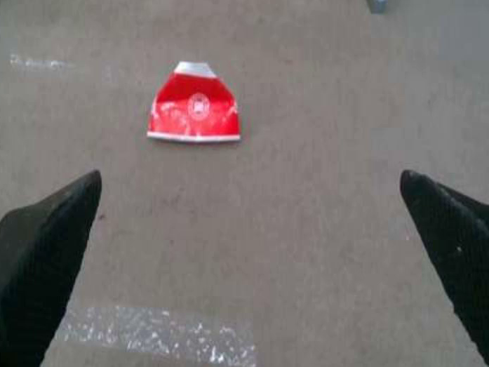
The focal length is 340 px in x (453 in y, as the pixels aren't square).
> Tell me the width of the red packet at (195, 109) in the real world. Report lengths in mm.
Around 149 millimetres across.
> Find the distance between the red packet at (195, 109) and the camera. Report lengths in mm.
The red packet at (195, 109) sits about 613 millimetres away.
